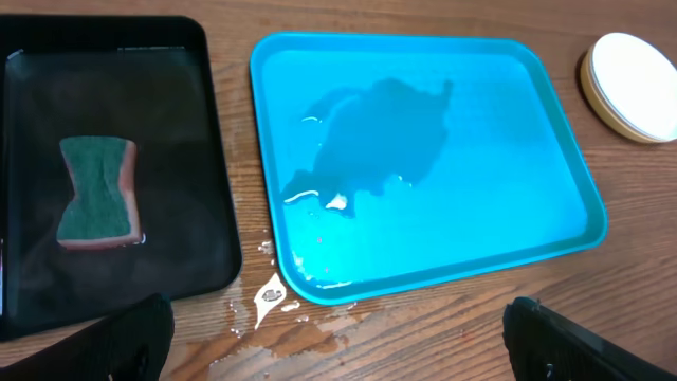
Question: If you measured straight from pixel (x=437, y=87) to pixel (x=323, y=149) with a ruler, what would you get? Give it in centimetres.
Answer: 18.5

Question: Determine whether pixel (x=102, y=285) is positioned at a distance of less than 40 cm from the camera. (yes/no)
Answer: yes

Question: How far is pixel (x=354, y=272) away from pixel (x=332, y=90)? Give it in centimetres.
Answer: 20.9

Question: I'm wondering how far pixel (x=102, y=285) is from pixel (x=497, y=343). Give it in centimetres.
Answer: 37.8

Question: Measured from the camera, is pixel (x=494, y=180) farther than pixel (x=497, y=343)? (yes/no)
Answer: yes

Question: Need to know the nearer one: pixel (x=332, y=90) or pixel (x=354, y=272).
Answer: pixel (x=354, y=272)

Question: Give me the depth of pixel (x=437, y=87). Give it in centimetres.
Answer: 44.6

